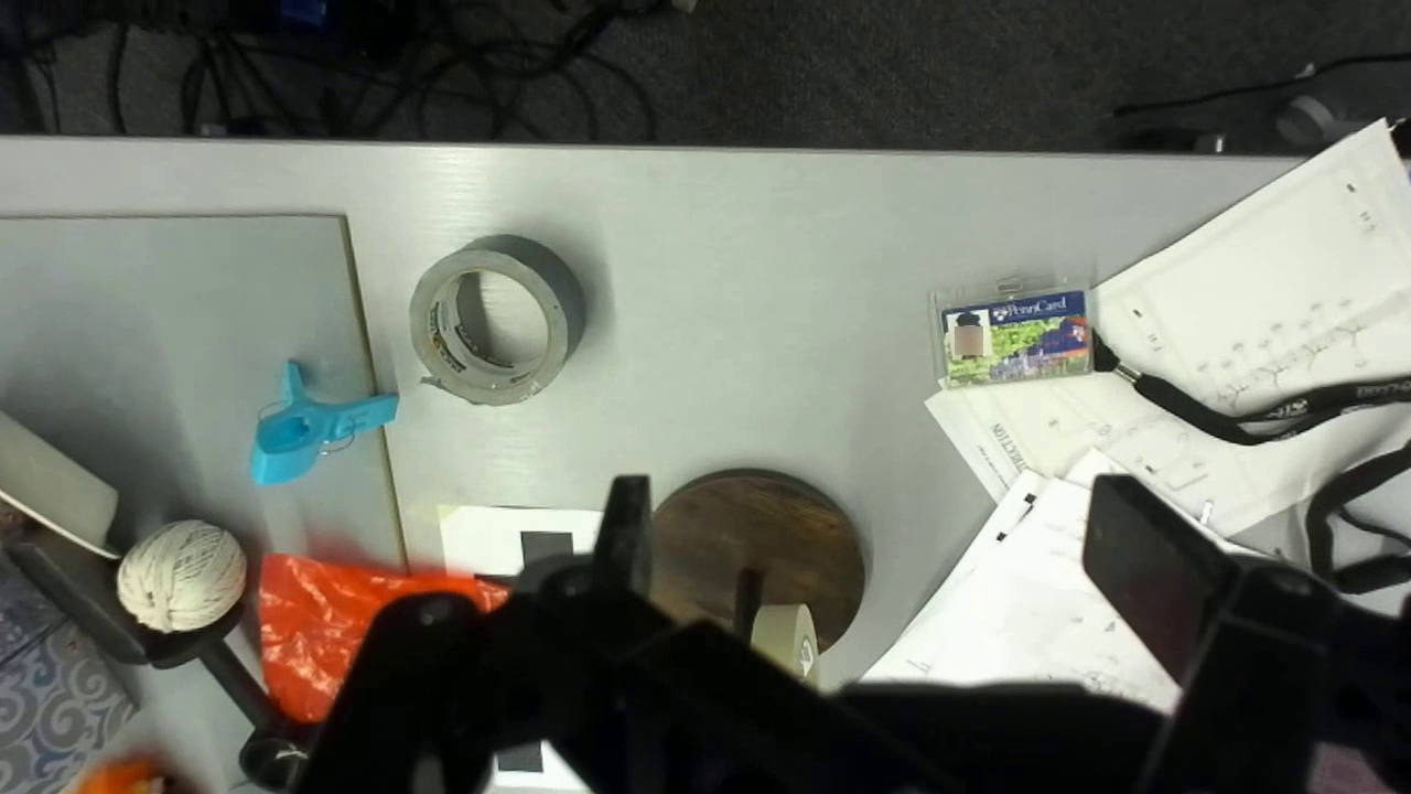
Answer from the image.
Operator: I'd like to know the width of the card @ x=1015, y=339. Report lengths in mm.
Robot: Maybe 52 millimetres.
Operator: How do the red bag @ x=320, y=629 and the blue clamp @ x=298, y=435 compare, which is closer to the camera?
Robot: The blue clamp, it seems.
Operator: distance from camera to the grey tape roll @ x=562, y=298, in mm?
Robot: The grey tape roll @ x=562, y=298 sits about 513 millimetres away.
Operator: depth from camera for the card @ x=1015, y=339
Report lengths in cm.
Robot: 51.9 centimetres.
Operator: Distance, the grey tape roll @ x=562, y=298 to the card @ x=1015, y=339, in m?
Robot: 0.291 metres or so.
